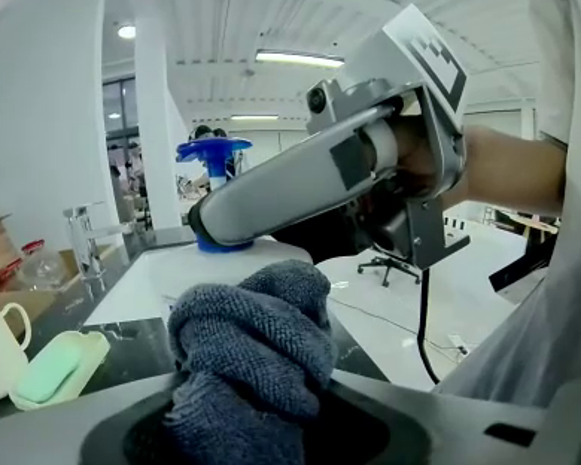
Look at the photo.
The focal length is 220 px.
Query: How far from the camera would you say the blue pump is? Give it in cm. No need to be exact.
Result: 10
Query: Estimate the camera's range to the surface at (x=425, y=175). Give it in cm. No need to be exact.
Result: 13
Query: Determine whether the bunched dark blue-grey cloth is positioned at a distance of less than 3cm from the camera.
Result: No
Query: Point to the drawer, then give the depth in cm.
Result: Drawer not visible
